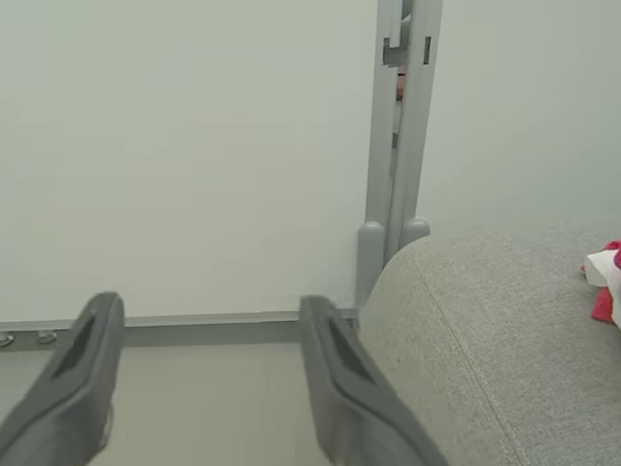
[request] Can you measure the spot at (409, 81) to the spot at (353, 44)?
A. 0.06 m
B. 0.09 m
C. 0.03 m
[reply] B
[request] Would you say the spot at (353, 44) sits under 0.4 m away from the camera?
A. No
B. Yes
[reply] A
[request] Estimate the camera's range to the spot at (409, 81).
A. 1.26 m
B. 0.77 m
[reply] B
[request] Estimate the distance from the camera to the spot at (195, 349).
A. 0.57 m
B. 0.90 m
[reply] B
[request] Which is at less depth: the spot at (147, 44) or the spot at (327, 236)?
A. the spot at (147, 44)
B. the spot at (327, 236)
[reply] A
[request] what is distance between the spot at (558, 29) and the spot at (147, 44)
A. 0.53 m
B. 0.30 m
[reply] A
